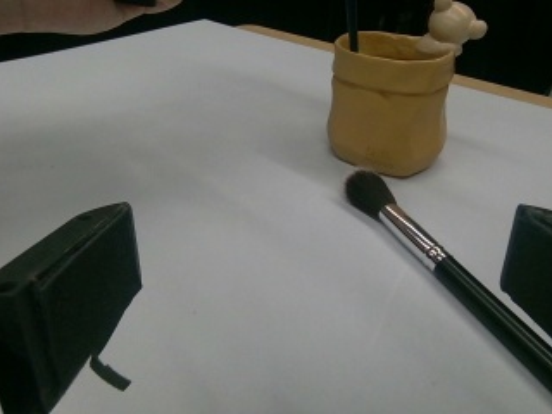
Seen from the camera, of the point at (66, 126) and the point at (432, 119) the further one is the point at (66, 126).
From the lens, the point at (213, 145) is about 296 millimetres away.
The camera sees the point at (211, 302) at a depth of 177 millimetres.
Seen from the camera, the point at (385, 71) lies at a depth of 217 millimetres.
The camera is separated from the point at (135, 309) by 175 millimetres.
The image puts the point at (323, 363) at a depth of 152 millimetres.
